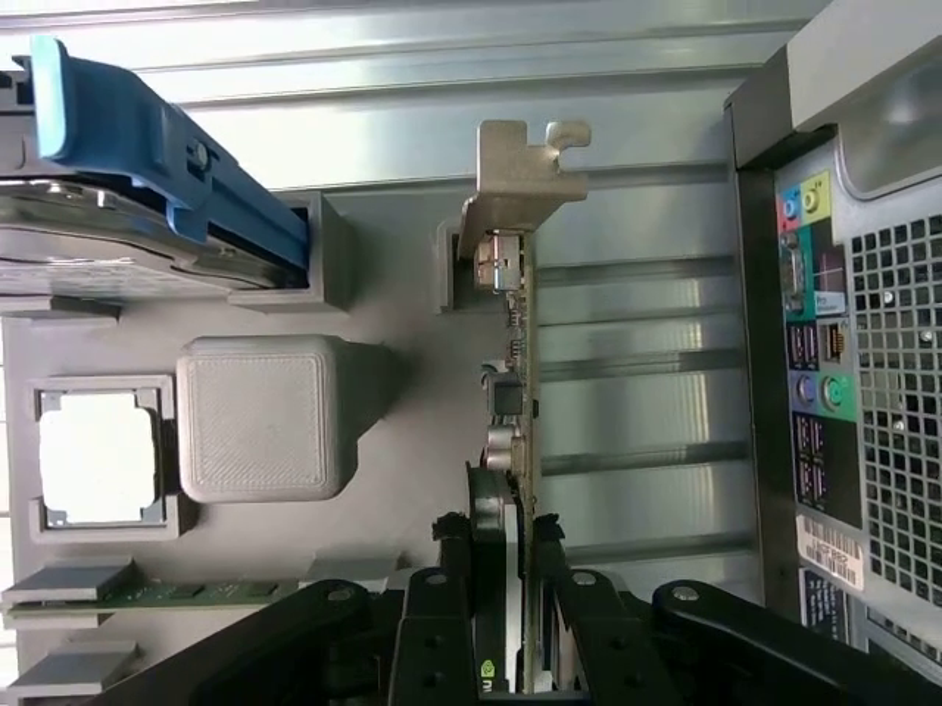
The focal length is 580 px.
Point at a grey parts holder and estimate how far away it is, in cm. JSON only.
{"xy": [275, 408], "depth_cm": 9.7}
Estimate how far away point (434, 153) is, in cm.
24.2
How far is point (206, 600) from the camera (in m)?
0.22
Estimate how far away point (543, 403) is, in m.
0.25
